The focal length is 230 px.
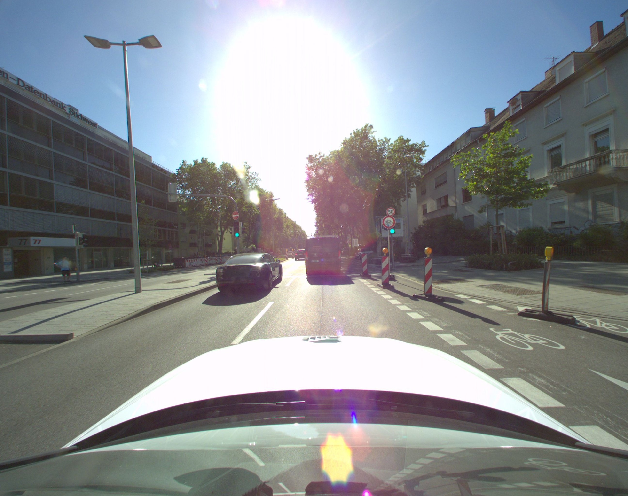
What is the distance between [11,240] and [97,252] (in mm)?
9271

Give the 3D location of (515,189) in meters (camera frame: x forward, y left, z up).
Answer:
(11.59, -9.70, 2.81)

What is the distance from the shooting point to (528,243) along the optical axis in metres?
16.7

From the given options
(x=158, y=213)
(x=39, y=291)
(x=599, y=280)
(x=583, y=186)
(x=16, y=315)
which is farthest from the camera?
(x=158, y=213)

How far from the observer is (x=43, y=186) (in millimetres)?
23889

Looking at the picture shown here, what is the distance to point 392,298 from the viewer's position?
6.79 meters

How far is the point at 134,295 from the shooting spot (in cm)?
749

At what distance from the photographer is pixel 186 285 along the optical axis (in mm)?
9359

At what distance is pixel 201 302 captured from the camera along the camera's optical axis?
279 inches

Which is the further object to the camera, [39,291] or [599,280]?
[39,291]

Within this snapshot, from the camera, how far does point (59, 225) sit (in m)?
24.6

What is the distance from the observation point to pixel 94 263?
2906 cm

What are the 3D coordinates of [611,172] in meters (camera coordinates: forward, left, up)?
(12.52, -15.60, 3.89)

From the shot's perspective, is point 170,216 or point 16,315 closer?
point 16,315

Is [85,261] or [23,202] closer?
[23,202]

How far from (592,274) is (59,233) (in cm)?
4067

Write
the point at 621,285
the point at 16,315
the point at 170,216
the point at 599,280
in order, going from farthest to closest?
the point at 170,216, the point at 599,280, the point at 621,285, the point at 16,315

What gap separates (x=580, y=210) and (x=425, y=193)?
21.8 meters

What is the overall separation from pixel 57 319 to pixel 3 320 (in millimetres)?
1208

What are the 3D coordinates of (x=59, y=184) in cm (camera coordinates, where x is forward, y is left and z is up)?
(2471, 2718, 648)

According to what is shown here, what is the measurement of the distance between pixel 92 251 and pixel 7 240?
35.7 ft

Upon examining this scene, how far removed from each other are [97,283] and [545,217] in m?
30.8

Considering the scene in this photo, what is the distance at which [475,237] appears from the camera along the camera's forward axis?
2165 centimetres
